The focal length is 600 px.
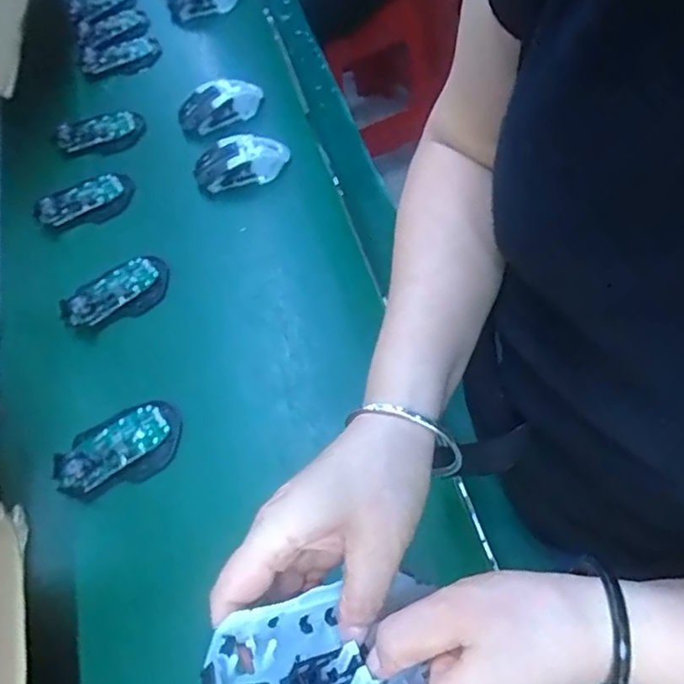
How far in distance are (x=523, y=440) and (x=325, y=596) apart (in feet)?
0.524

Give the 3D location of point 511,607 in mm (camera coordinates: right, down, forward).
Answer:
(67, 105, 234)

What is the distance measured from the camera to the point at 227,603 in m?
0.264

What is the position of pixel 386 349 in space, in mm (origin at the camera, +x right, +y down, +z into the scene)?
(24, 4, 317)

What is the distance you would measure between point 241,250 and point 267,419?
0.218 m

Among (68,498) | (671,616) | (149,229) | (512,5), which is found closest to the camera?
(671,616)

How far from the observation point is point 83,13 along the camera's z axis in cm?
95.4

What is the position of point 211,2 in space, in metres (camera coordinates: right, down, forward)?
(-0.202, -0.527, 0.950)

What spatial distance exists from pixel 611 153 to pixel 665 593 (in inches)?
7.05

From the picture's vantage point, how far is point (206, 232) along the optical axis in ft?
2.338

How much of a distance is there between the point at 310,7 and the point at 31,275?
3.071ft

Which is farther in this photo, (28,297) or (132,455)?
(28,297)

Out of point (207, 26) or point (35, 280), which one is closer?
point (35, 280)

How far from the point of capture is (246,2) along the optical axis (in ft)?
3.161

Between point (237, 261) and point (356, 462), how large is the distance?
0.453m

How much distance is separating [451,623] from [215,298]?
48.3cm

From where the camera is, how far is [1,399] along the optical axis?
0.629 metres

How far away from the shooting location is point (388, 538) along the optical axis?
0.263 meters

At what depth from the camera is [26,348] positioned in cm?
65.8

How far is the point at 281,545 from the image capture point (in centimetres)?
26.3

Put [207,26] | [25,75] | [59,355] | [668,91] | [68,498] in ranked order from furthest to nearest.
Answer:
[207,26]
[25,75]
[59,355]
[68,498]
[668,91]

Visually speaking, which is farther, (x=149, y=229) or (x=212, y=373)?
(x=149, y=229)

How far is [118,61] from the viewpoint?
35.54 inches
